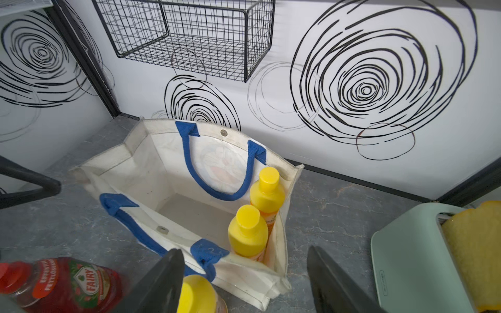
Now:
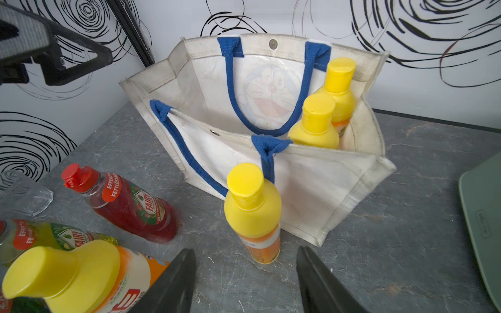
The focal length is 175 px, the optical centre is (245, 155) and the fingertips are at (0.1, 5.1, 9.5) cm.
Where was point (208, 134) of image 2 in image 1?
[156, 232]
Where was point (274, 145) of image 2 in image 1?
[208, 259]
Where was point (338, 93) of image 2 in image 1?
[268, 194]
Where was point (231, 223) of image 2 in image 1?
out of view
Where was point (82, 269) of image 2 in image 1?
out of view
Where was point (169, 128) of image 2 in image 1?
[120, 219]
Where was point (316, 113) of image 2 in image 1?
[245, 226]
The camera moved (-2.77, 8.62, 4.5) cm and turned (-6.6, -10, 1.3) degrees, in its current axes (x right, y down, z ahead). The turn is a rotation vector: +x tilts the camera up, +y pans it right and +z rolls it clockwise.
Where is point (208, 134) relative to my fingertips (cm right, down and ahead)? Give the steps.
Same point in image 1: (156, 232)
Lens distortion: small, but non-square pixels can throw off triangulation
Estimated depth ≈ 22.2 cm
Right of the camera ≈ -4.7 cm
Down from the camera ≈ -2.5 cm
Offset = (right, down, depth) - fingertips = (-4.7, -2.5, 22.2) - (0.1, 5.1, 9.5) = (-4.8, -7.6, 12.7) cm
Would closing now pinch that exact spot? no
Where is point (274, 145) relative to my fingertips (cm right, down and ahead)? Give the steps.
Same point in image 1: (208, 259)
Lens distortion: small, but non-square pixels can throw off triangulation
Estimated depth ≈ 14.9 cm
Right of the camera = (x - centre x) * depth / focal length = (274 - 245) * 14.9 / 175 = 2.5 cm
Down from the camera = (y - centre y) * depth / focal length = (145 - 155) * 14.9 / 175 = -0.9 cm
Offset = (right, down, depth) - fingertips = (2.5, -0.9, 14.9) - (0.1, 5.1, 9.5) = (2.4, -6.0, 5.4) cm
Would closing now pinch that exact spot? no
